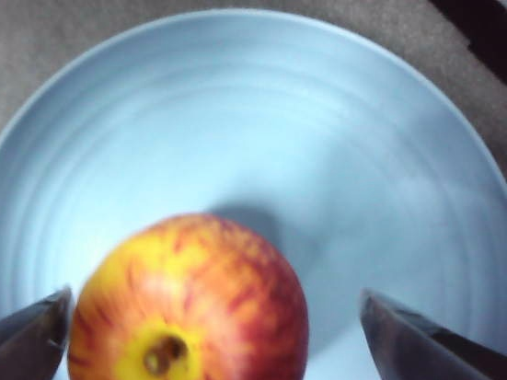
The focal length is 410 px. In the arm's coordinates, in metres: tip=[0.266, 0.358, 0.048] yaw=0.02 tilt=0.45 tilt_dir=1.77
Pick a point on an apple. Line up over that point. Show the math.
Apple: pixel (190, 321)
Where the gripper would land: (219, 299)
Gap right in the picture ≈ -0.004 m
Gap up in the picture ≈ -0.001 m
Picture right, in the arm's axes = (cos(yaw), sin(yaw)) = (cos(0.02), sin(0.02)) = (1.000, 0.020)
Picture up, in the arm's axes = (-sin(yaw), cos(yaw)) = (-0.020, 1.000)
Move = gap right · picture right + gap up · picture up = -0.004 · (1.000, 0.020) + (-0.001) · (-0.020, 1.000) = (-0.004, -0.001) m
New position = tip + move = (0.266, 0.358) + (-0.004, -0.001) = (0.262, 0.357) m
Distance to move = √((-0.004)² + (-0.001)²) = 0.004 m
Lined up to begin with (within 0.02 m)? 0.004 < 0.02, so yes
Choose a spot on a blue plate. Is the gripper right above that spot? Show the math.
Blue plate: pixel (274, 121)
Where the gripper would land: (219, 299)
Gap right in the picture ≈ 0.018 m
Gap up in the picture ≈ 0.065 m
Picture right, in the arm's axes = (cos(yaw), sin(yaw)) = (cos(0.02), sin(0.02)) = (1.000, 0.020)
Picture up, in the arm's axes = (-sin(yaw), cos(yaw)) = (-0.020, 1.000)
Move = gap right · picture right + gap up · picture up = 0.018 · (1.000, 0.020) + 0.065 · (-0.020, 1.000) = (0.017, 0.065) m
New position = tip + move = (0.266, 0.358) + (0.017, 0.065) = (0.283, 0.423) m
Distance to move = √(0.017² + 0.065²) = 0.067 m
Lined up (within 0.02 m)? 0.067 ≥ 0.02, so no
